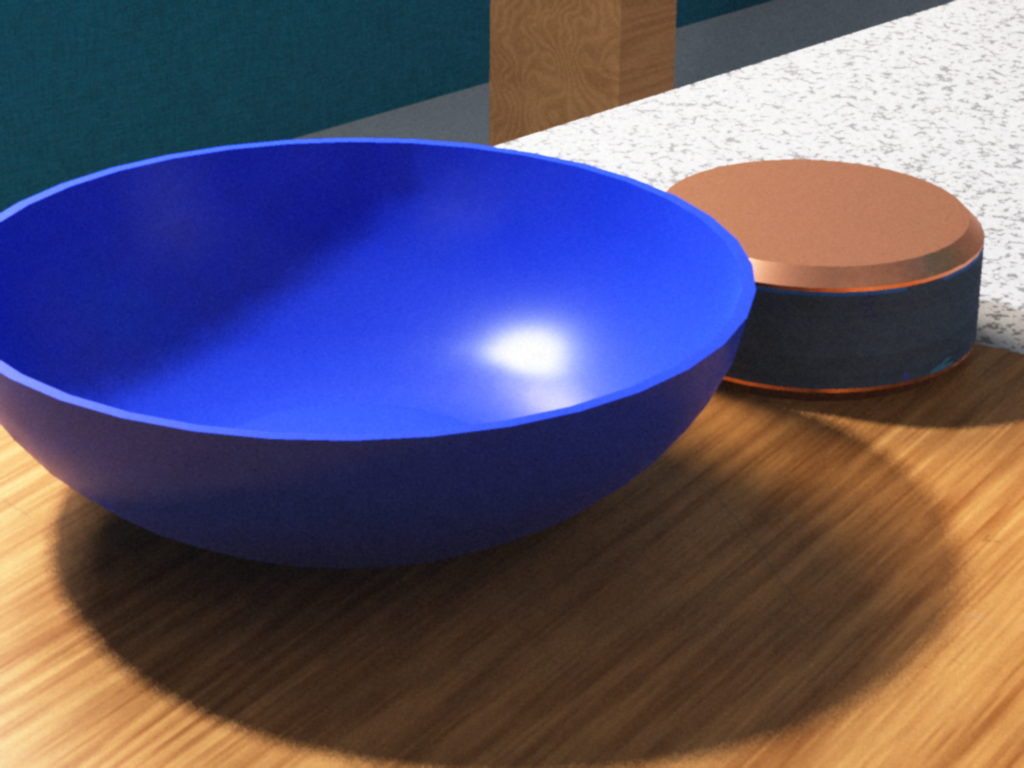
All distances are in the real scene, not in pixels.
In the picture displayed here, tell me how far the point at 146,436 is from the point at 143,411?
108mm

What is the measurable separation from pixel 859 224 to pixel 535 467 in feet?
0.56

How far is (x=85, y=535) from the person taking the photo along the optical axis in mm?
599

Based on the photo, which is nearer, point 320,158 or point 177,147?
point 320,158

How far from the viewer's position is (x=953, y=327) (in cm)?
67.2

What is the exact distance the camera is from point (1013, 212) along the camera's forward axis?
791 millimetres

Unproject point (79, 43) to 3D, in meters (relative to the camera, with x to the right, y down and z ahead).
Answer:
(-0.535, -0.421, 3.416)

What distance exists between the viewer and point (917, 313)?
0.66m

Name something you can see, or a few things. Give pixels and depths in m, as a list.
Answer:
- bowl [359,342]: 0.671 m

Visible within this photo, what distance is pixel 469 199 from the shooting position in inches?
26.71

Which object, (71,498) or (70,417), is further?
(71,498)

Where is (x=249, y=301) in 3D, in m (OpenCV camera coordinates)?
(-0.064, -0.020, 0.671)

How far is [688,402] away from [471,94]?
3364 millimetres

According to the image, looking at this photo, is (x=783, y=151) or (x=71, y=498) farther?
(x=783, y=151)

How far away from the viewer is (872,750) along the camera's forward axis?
52.1 centimetres

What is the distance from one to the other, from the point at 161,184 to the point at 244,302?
35mm

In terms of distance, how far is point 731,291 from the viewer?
60.8 cm

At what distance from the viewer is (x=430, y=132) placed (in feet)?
12.29
